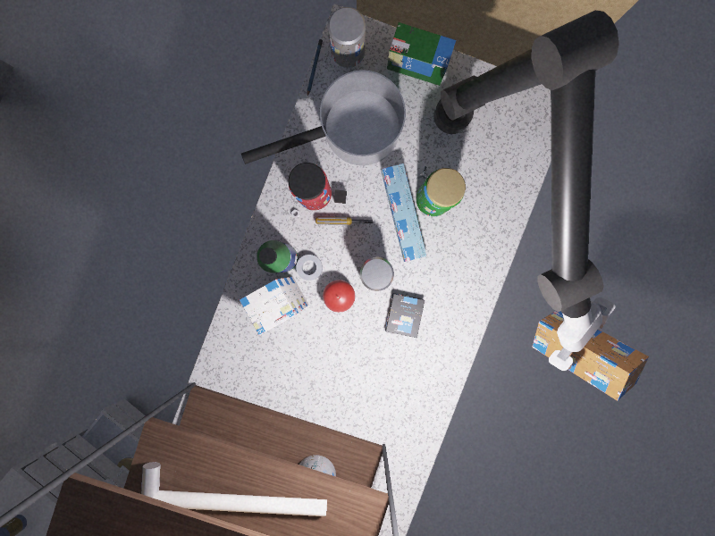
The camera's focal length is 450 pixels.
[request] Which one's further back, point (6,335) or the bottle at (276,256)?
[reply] Point (6,335)
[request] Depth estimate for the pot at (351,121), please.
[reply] About 99 cm
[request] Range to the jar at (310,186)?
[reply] About 84 cm
